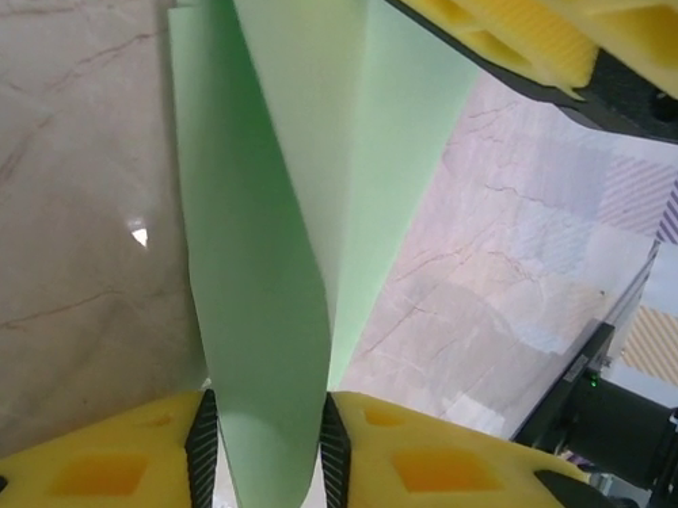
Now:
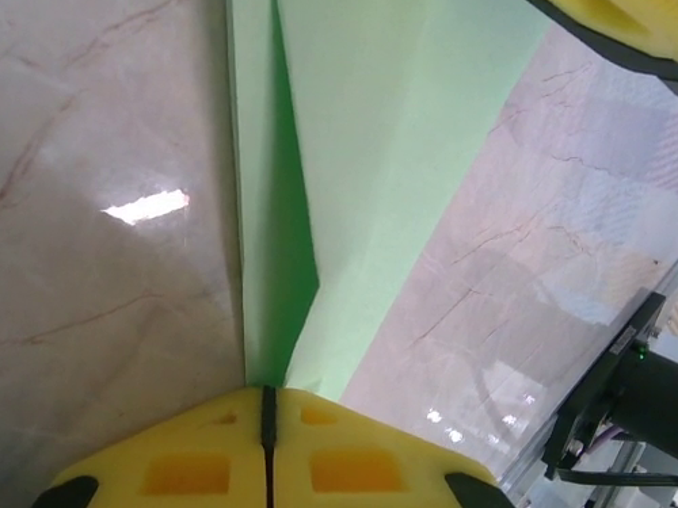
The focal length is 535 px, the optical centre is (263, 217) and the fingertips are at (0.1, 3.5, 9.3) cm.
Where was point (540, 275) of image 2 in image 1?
[484, 298]
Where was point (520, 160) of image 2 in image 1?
[454, 188]
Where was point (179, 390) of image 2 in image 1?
[138, 384]
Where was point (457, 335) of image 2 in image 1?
[405, 351]
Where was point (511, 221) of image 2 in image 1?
[450, 244]
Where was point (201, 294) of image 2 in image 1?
[157, 294]
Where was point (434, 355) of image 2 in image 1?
[383, 369]
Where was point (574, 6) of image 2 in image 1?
[476, 43]
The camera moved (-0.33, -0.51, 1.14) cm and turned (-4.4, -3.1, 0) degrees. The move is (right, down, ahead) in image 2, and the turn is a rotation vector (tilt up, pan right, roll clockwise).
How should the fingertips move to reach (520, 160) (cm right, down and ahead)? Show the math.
Match in image 1: (454, 188)
Lens distortion: small
Corrected for the turn = (454, 188) rotated by (4.4, 3.1, 0) degrees = (489, 145)
Parallax in x = 489 − 520 = -31 px
Pixels from centre = 489 − 263 = 226 px
Depth = (focal length × move right − pixels from centre × move ahead) ÷ parallax = (535 × (-0.33) − 226 × 1.14) ÷ (-31) = (-176.55 − 257.64) ÷ (-31) = -434.19 ÷ (-31) = 14.0 cm
Right of the camera = (x − centre x) × depth ÷ focal length = (520 − 263) × 14.0 ÷ 535 = 6.7 cm
Down from the camera = (y − centre y) × depth ÷ focal length = (160 − 217) × 14.0 ÷ 535 = -1.5 cm
Offset = (right, down, depth) − fingertips = (6.7, -1.5, 14.0) − (0.1, 3.5, 9.3) = (6.6, -5.0, 4.7) cm
Is that point where the fingertips would close? no
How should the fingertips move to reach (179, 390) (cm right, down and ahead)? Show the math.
Match in image 1: (138, 384)
Lens distortion: small
Corrected for the turn = (138, 384) rotated by (4.4, 3.1, 0) degrees = (170, 338)
Parallax in y = 338 − 390 = -52 px
Pixels from centre = 338 − 217 = 121 px
Depth = (focal length × move down − pixels from centre × move ahead) ÷ parallax = (535 × (-0.51) − 121 × 1.14) ÷ (-52) = (-272.85 − 137.94) ÷ (-52) = -410.79 ÷ (-52) = 7.9 cm
Right of the camera = (x − centre x) × depth ÷ focal length = (179 − 263) × 7.9 ÷ 535 = -1.2 cm
Down from the camera = (y − centre y) × depth ÷ focal length = (390 − 217) × 7.9 ÷ 535 = 2.6 cm
Offset = (right, down, depth) − fingertips = (-1.2, 2.6, 7.9) − (0.1, 3.5, 9.3) = (-1.3, -0.9, -1.4) cm
Is that point where the fingertips would close? maybe
